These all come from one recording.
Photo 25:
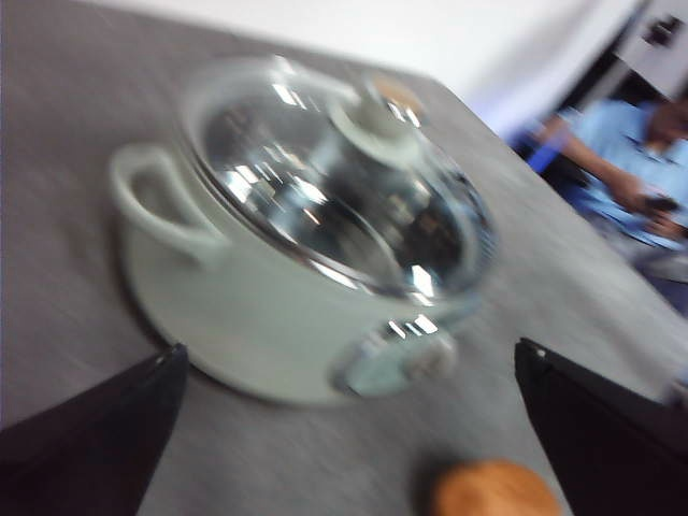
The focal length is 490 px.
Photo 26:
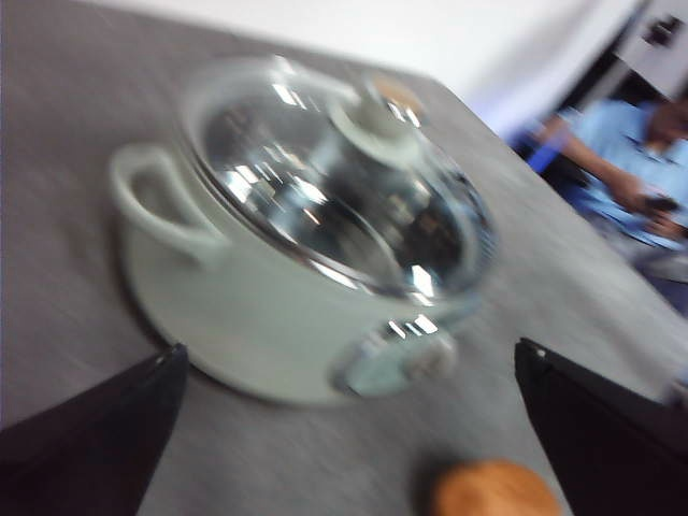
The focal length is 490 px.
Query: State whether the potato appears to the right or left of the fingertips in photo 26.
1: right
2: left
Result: 1
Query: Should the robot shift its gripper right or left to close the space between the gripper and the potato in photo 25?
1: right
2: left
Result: 1
